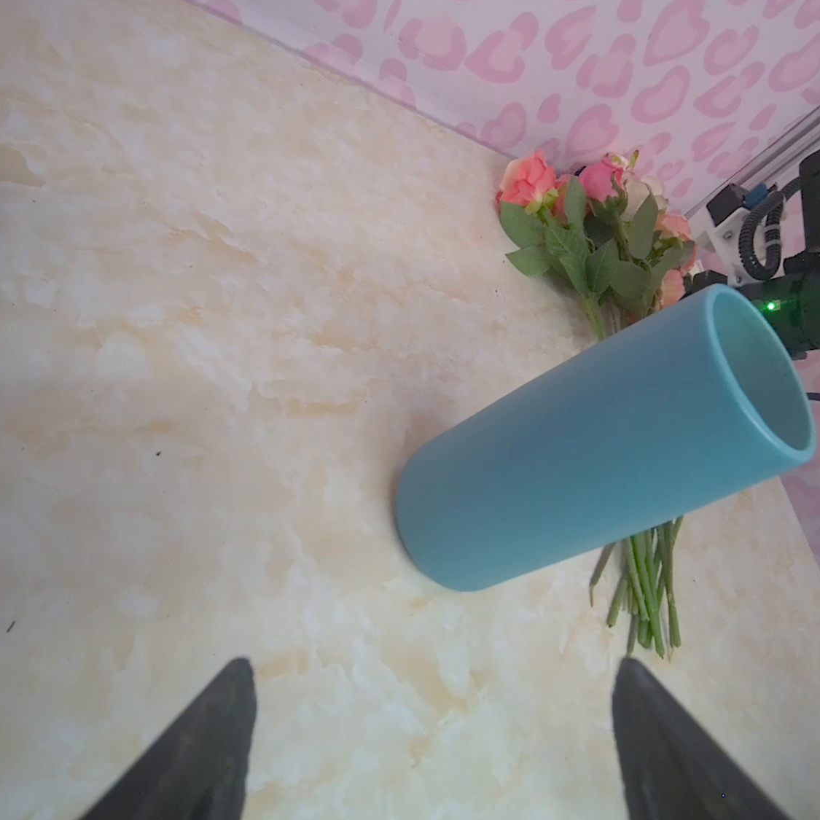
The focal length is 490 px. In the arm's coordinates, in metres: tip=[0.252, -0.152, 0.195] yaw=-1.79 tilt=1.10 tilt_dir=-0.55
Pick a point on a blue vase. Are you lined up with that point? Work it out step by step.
Blue vase: pixel (674, 415)
Going straight down, the gripper lands at: (209, 710)
Gap right in the picture ≈ 0.106 m
Gap up in the picture ≈ 0.085 m
Picture right, in the arm's axes = (cos(yaw), sin(yaw)) = (cos(-1.79), sin(-1.79)) = (-0.217, -0.976)
Picture up, in the arm's axes = (-sin(yaw), cos(yaw)) = (0.976, -0.217)
Move = gap right · picture right + gap up · picture up = 0.106 · (-0.217, -0.976) + 0.085 · (0.976, -0.217) = (0.060, -0.122) m
New position = tip + move = (0.252, -0.152) + (0.060, -0.122) = (0.312, -0.274) m
Length of the move = √(0.060² + (-0.122)²) = 0.136 m
Lined up (within 0.02 m)? 0.136 ≥ 0.02, so no
